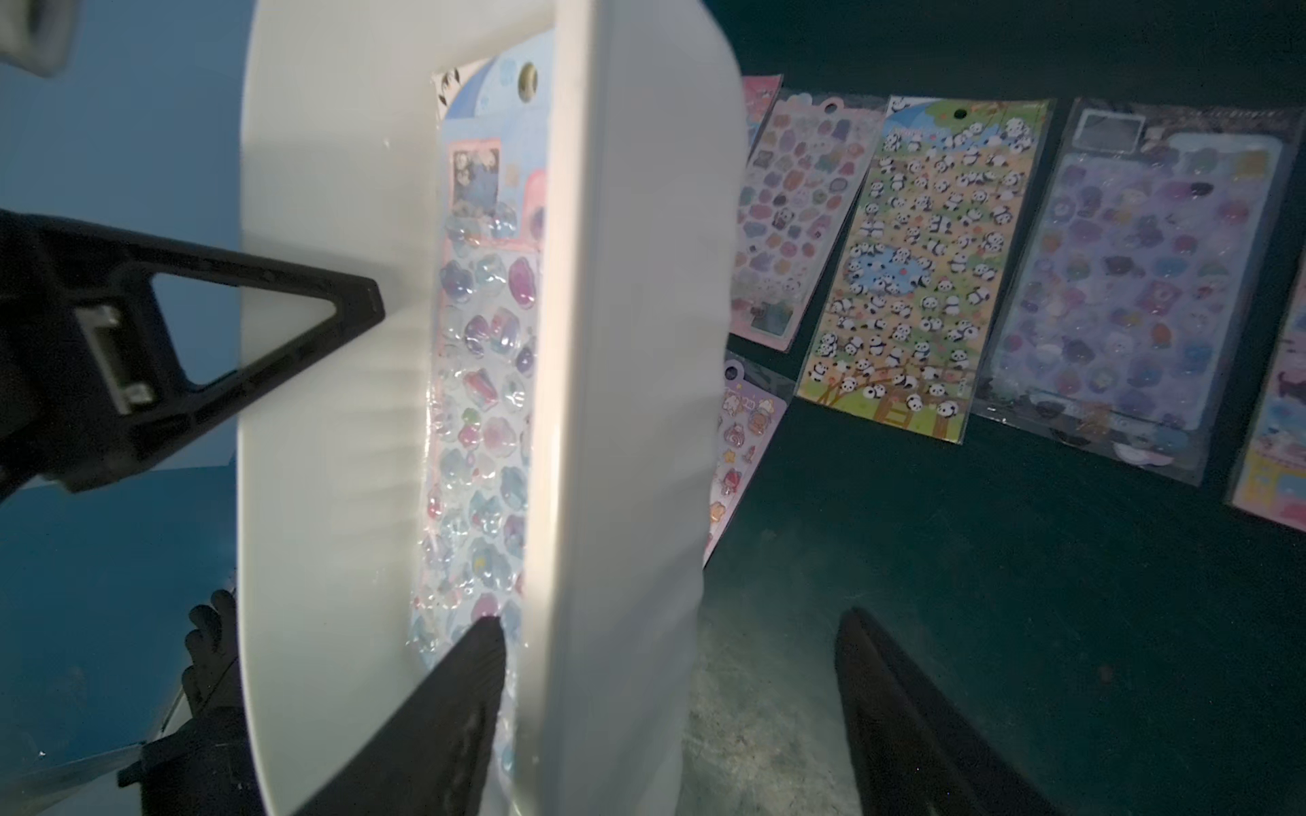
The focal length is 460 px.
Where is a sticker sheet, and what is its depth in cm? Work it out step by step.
Pixel: (900, 335)
Opposite edges: (877, 421), (964, 100)
Span in the image = √((964 - 877)² + (421 - 100)²) = 333 px
Real span ≈ 22.2 cm
Distance from the camera = focal length × real span / span in the image = 460 × 22.2 / 333 = 30.7 cm
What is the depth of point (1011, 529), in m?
0.25
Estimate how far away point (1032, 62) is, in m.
0.31
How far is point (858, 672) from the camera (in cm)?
9.1
